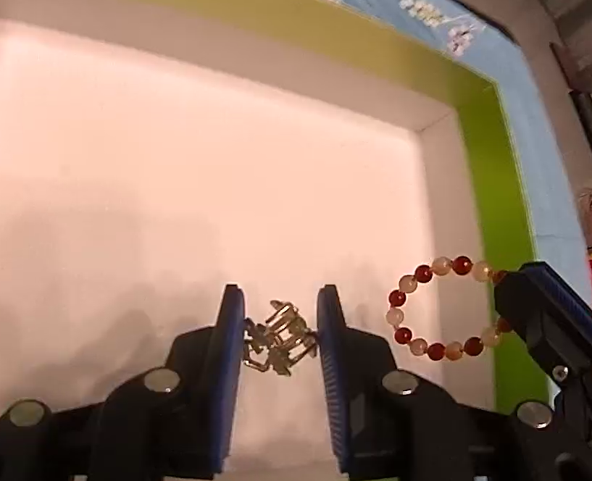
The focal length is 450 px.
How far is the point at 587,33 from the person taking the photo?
1.792m

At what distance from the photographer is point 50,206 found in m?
0.164

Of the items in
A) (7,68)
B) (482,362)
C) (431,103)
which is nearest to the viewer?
(7,68)

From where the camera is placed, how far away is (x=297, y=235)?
0.731 ft

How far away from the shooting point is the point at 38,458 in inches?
2.23

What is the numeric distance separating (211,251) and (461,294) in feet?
0.474

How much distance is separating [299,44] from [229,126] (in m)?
0.054

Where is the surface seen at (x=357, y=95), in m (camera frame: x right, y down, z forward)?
(0.036, -0.083, 0.247)

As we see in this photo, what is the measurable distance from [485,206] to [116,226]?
0.193 metres

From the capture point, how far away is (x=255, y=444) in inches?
7.21

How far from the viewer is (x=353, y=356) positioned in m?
0.092

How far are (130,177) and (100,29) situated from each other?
0.245ft

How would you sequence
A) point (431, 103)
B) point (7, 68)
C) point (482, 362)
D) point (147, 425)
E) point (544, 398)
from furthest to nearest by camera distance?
point (431, 103) → point (482, 362) → point (544, 398) → point (7, 68) → point (147, 425)

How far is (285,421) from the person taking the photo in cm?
19.3

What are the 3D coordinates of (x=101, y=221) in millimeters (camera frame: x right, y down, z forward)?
(-82, -7, 174)

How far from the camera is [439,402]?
7.7cm

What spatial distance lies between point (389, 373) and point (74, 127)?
0.166 m

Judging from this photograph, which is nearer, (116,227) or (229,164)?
(116,227)

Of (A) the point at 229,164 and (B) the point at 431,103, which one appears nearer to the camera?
(A) the point at 229,164

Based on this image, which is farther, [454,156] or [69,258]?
[454,156]

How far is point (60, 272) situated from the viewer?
0.160 metres

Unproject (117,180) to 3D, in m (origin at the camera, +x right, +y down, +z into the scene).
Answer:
(-0.078, -0.025, 0.182)

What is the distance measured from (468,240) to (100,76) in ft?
0.713
